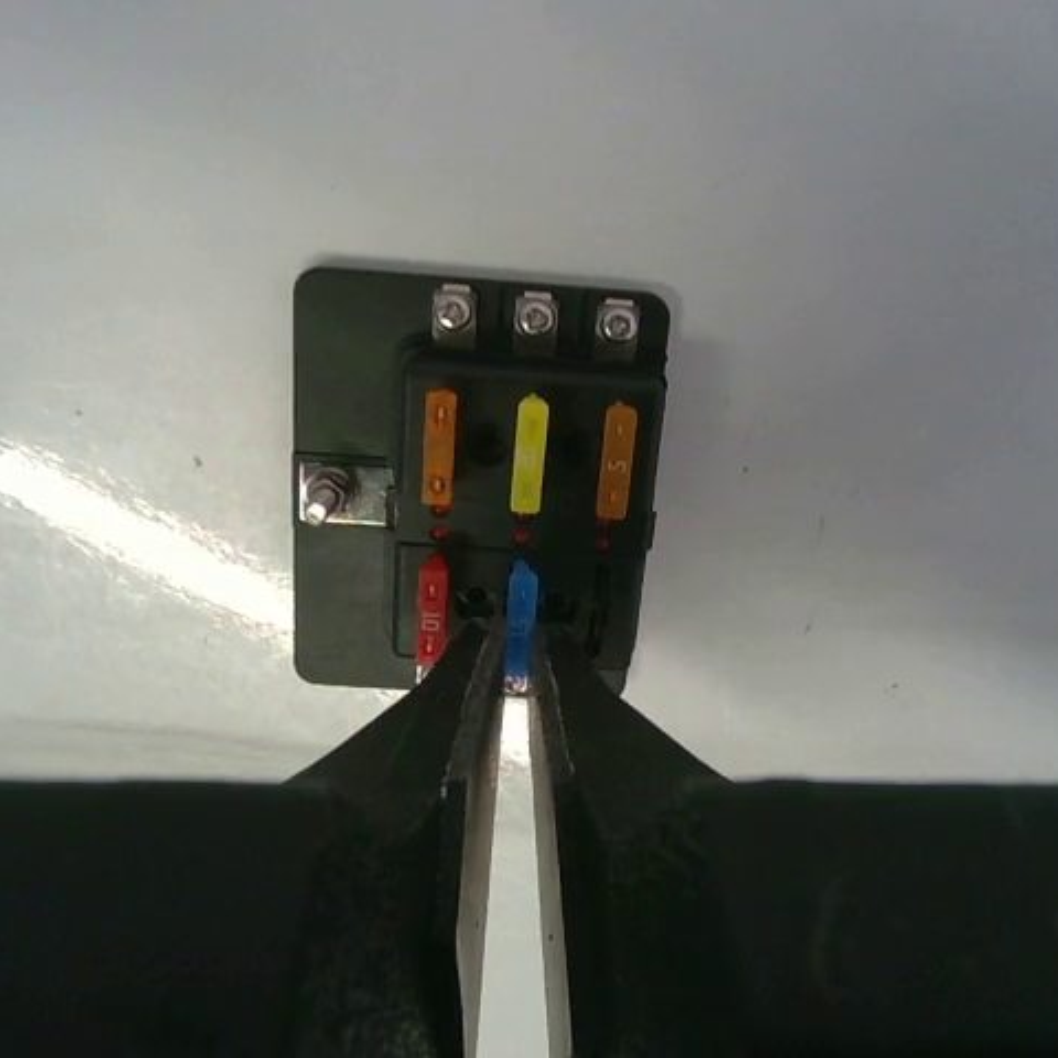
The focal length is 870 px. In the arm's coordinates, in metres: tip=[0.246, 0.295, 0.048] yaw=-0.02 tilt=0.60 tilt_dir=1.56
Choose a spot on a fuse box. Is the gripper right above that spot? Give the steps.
Fuse box: pixel (477, 417)
Spot straight below the gripper: (499, 628)
Gap right in the image: about -0.004 m
Gap up in the image: about 0.037 m
Image right, in the arm's axes = (cos(yaw), sin(yaw)) = (cos(-0.02), sin(-0.02)) = (1.000, -0.020)
Image up, in the arm's axes = (-sin(yaw), cos(yaw)) = (0.020, 1.000)
Move = gap right * image right + gap up * image up = -0.004 * (1.000, -0.020) + 0.037 * (0.020, 1.000) = (-0.003, 0.037) m
Goal = tip + move = (0.246, 0.295) + (-0.003, 0.037) = (0.243, 0.332) m
Distance to move = sqrt((-0.003)^2 + 0.037^2) = 0.037 m
Lined up (within 0.02 m)? 0.037 >= 0.02, so no
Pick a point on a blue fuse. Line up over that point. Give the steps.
Blue fuse: pixel (521, 596)
Spot straight below the gripper: (499, 628)
Gap right in the image: about 0.004 m
Gap up in the image: about 0.005 m
Image right, in the arm's axes = (cos(yaw), sin(yaw)) = (cos(-0.02), sin(-0.02)) = (1.000, -0.020)
Image up, in the arm's axes = (-sin(yaw), cos(yaw)) = (0.020, 1.000)
Move = gap right * image right + gap up * image up = 0.004 * (1.000, -0.020) + 0.005 * (0.020, 1.000) = (0.004, 0.005) m
Goal = tip + move = (0.246, 0.295) + (0.004, 0.005) = (0.250, 0.300) m
Distance to move = sqrt(0.004^2 + 0.005^2) = 0.006 m
Lined up before moving (within 0.02 m)? 0.006 < 0.02, so yes
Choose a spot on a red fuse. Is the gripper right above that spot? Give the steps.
Red fuse: pixel (433, 583)
Spot straight below the gripper: (499, 628)
Gap right in the image: about -0.011 m
Gap up in the image: about 0.008 m
Image right, in the arm's axes = (cos(yaw), sin(yaw)) = (cos(-0.02), sin(-0.02)) = (1.000, -0.020)
Image up, in the arm's axes = (-sin(yaw), cos(yaw)) = (0.020, 1.000)
Move = gap right * image right + gap up * image up = -0.011 * (1.000, -0.020) + 0.008 * (0.020, 1.000) = (-0.011, 0.008) m
Goal = tip + move = (0.246, 0.295) + (-0.011, 0.008) = (0.235, 0.303) m
Distance to move = sqrt((-0.011)^2 + 0.008^2) = 0.014 m
Lined up (within 0.02 m)? 0.014 < 0.02, so yes
